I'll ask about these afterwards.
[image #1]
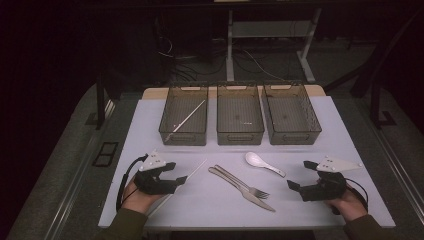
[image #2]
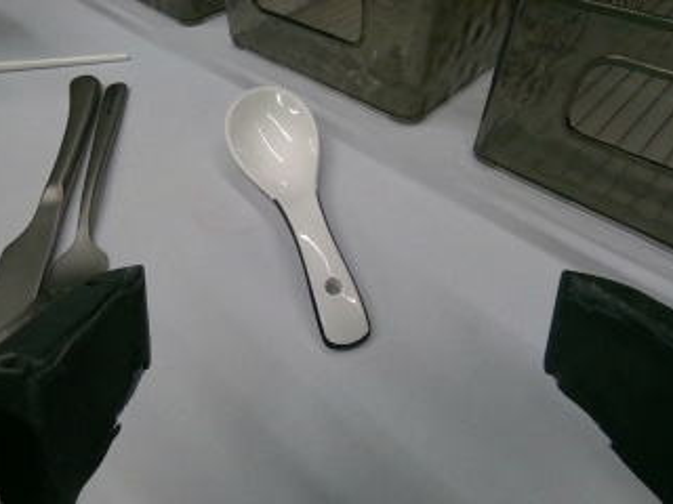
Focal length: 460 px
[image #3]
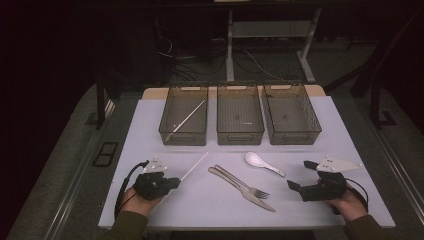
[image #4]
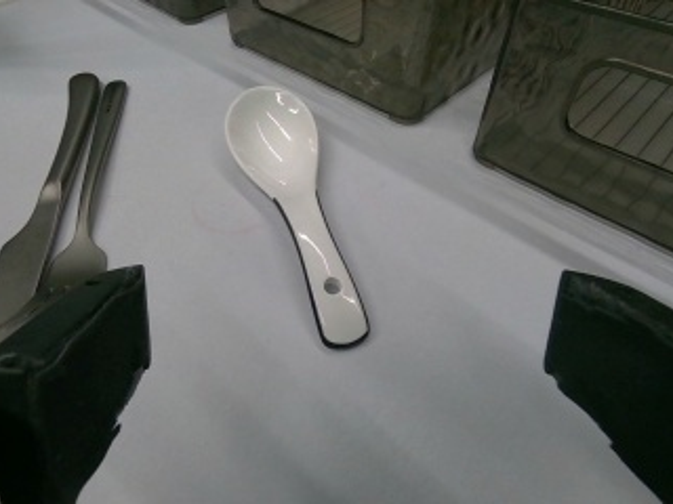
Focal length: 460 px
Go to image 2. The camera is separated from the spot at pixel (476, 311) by 6.6 inches.
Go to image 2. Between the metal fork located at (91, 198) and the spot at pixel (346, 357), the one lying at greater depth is the metal fork located at (91, 198).
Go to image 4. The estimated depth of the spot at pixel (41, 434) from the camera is 2.1 inches.
